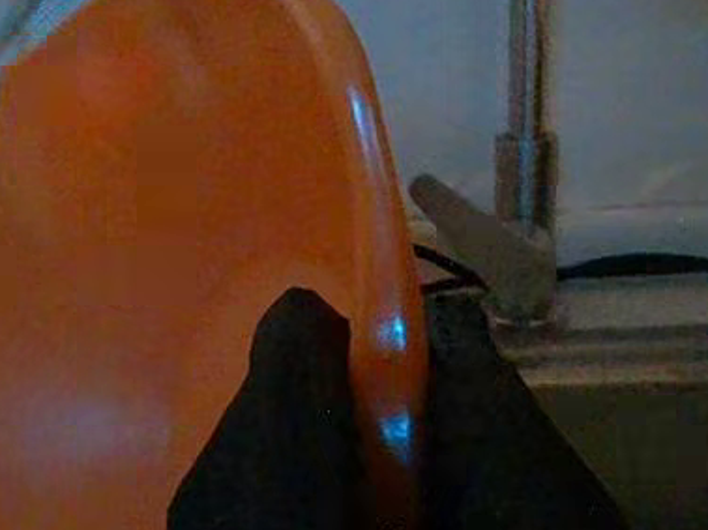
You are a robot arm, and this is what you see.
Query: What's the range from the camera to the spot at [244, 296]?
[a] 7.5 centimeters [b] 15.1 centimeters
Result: b
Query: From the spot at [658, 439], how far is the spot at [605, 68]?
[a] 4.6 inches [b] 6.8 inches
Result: b
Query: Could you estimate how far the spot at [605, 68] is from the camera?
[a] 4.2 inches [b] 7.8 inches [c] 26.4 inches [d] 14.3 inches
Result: d
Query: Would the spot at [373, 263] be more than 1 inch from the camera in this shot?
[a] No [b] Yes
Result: b
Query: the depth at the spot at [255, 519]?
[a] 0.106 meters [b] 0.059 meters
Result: b
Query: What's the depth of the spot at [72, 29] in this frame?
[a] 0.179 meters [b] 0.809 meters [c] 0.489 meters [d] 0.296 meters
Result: a
